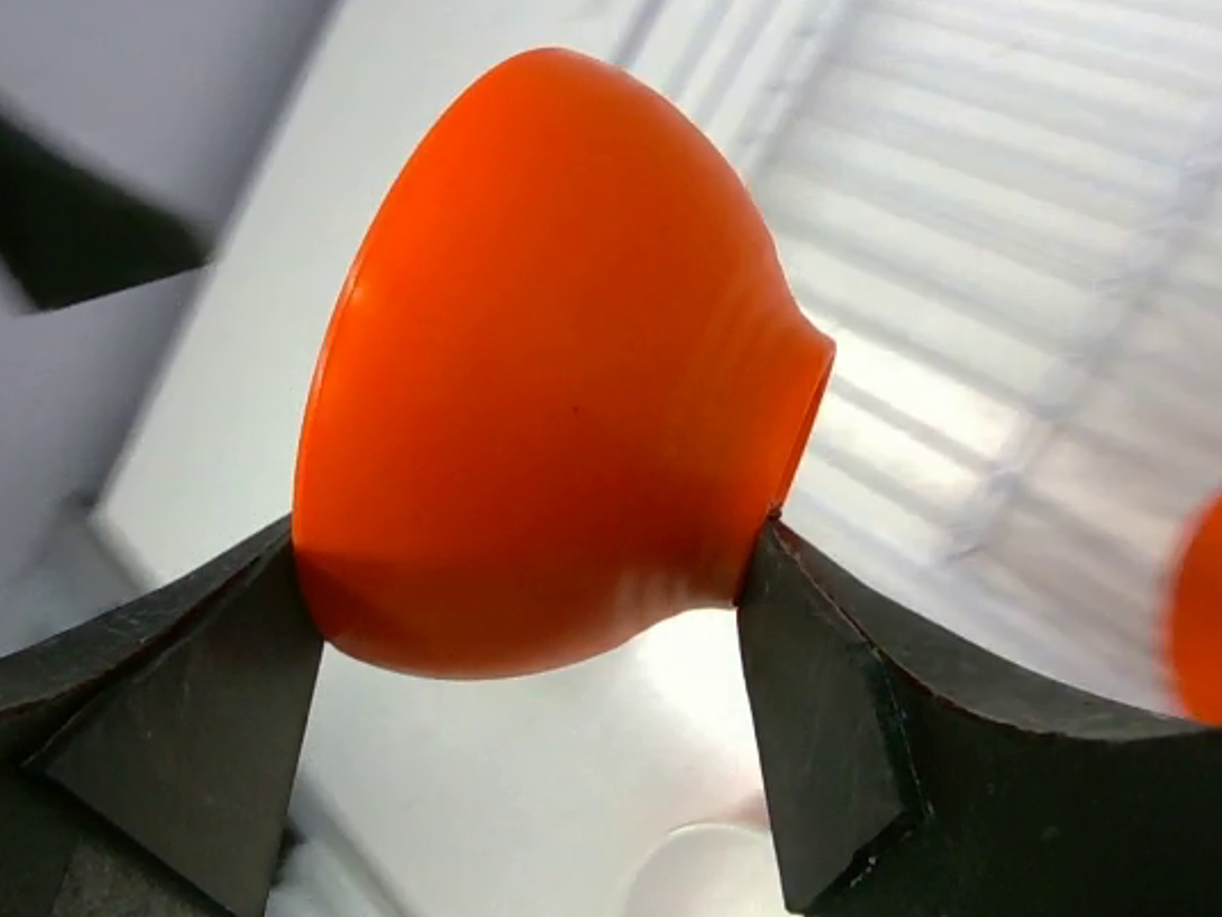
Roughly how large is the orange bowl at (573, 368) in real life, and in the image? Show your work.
Physical span: about 9.0 cm
Edges: (453, 675), (674, 110)
Apparent span = sqrt((674 - 453)^2 + (675 - 110)^2) = 607 px
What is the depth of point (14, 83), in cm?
61.5
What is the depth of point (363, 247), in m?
0.112
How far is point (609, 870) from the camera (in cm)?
45.0
